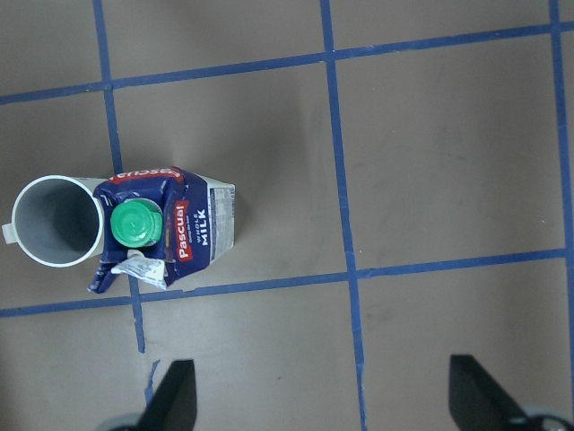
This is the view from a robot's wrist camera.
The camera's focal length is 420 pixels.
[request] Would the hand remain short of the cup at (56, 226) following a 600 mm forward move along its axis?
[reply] No
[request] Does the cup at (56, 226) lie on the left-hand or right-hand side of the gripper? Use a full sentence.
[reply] Aligning the TCP with the cup at (56, 226) requires a shift to the left.
